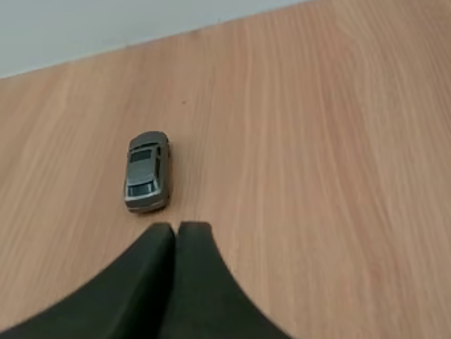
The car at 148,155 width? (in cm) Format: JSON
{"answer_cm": 2.7}
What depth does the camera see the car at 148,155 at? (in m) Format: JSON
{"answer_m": 0.327}
